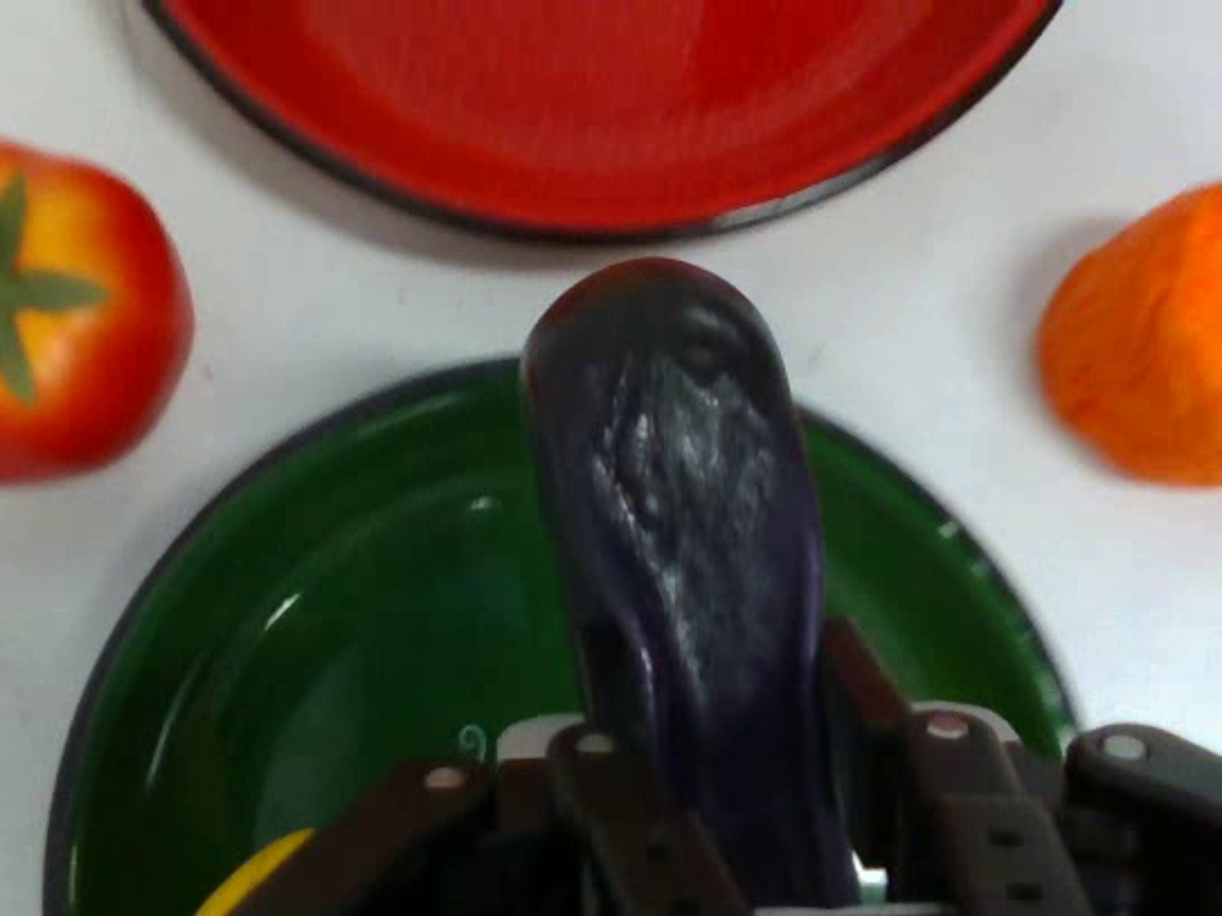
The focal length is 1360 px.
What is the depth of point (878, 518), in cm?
29.2
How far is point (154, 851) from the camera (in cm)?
29.5
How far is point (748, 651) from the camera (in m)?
0.179
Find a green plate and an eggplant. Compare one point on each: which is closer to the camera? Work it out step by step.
Green plate: at (343, 656), depth ≈ 30.9 cm
Eggplant: at (694, 563), depth ≈ 18.1 cm
Compare the depths: 18.1 < 30.9
Closer to the camera: eggplant
